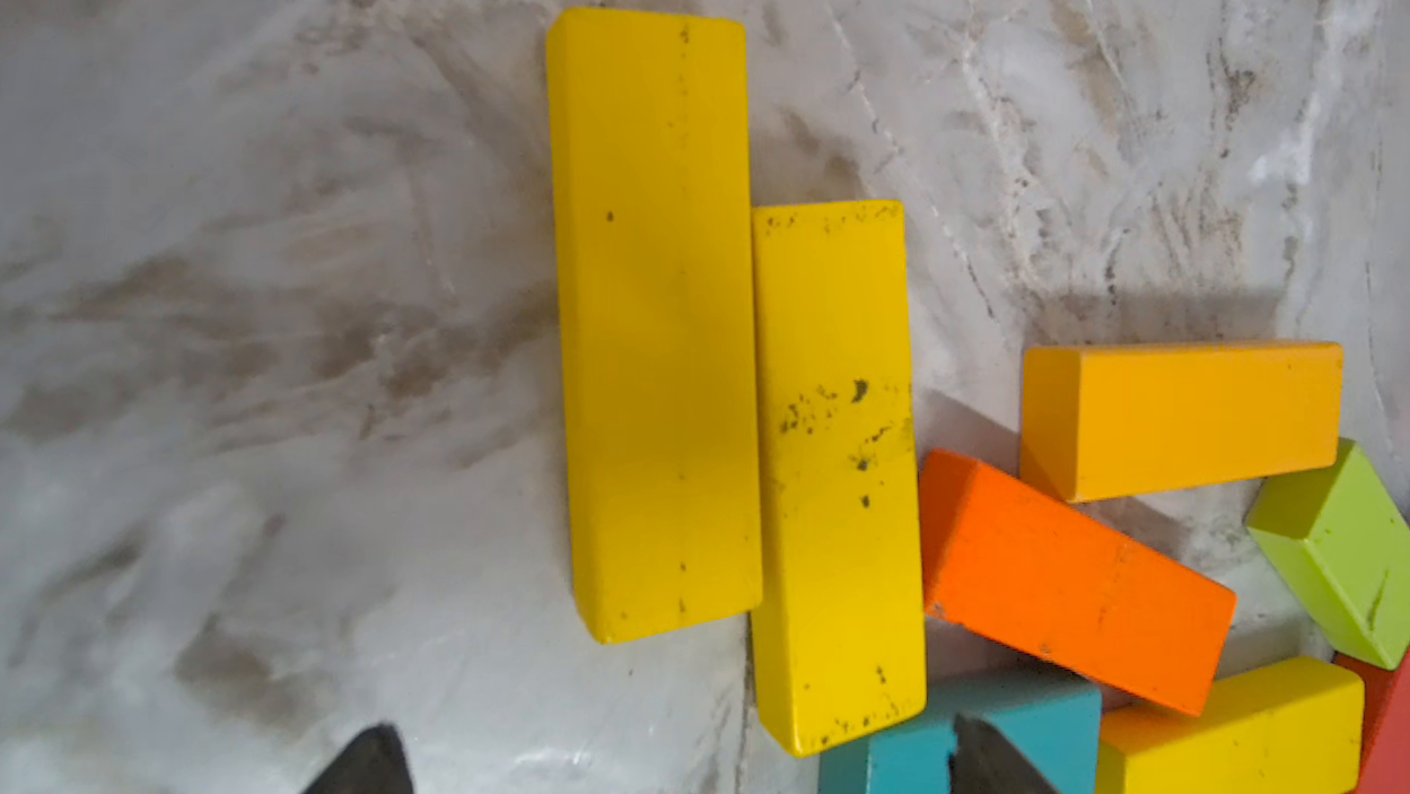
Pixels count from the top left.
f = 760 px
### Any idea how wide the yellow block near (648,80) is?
About 0.032 m, judging by the image.

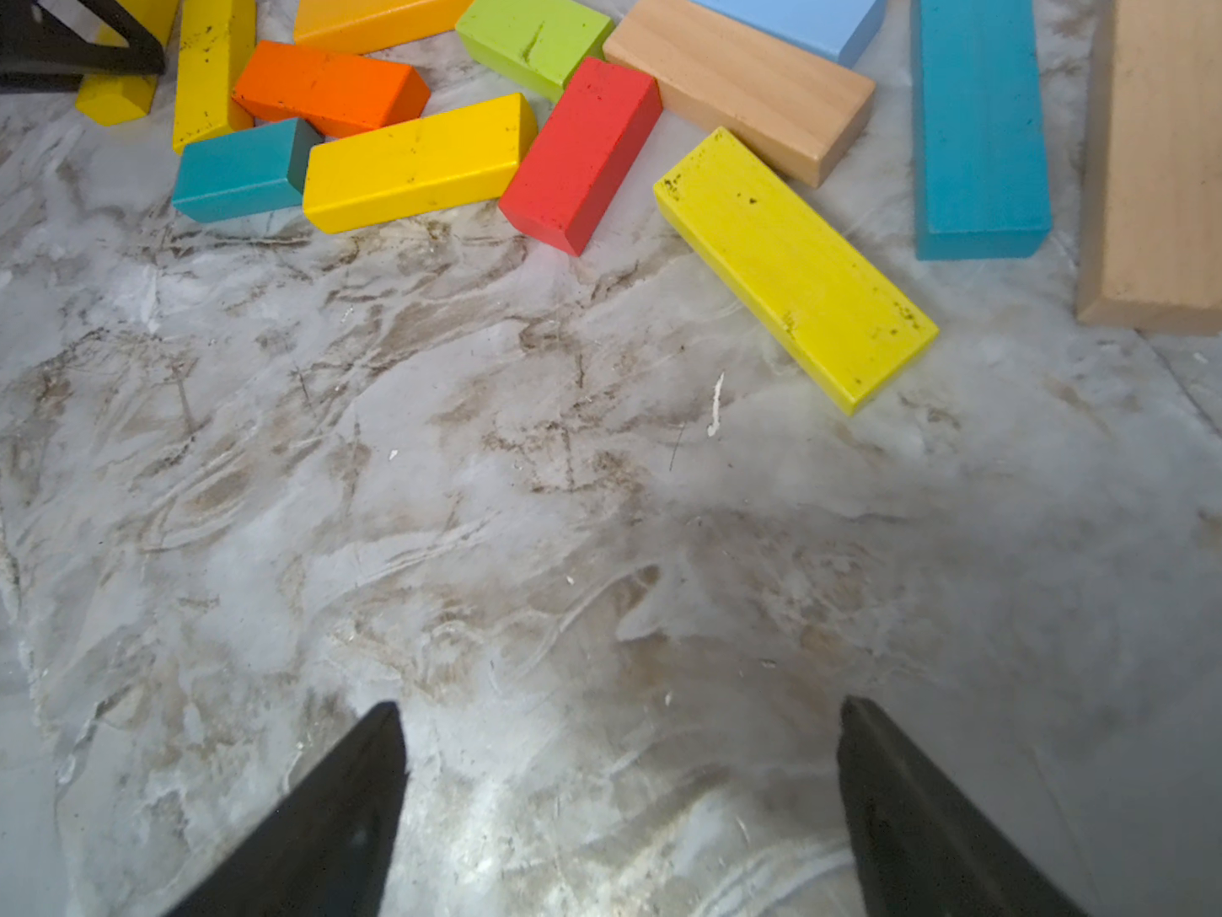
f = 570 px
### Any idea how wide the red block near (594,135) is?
About 0.032 m, judging by the image.

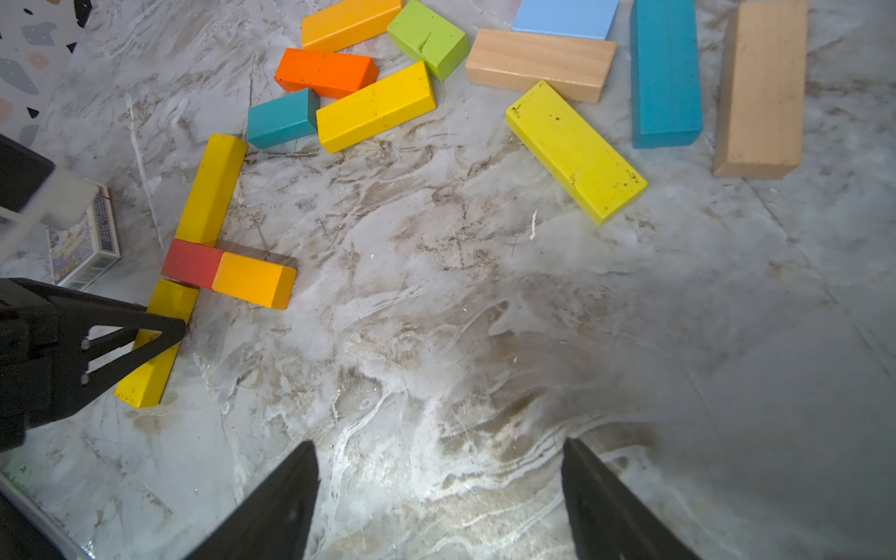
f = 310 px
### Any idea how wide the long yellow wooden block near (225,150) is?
About 0.032 m, judging by the image.

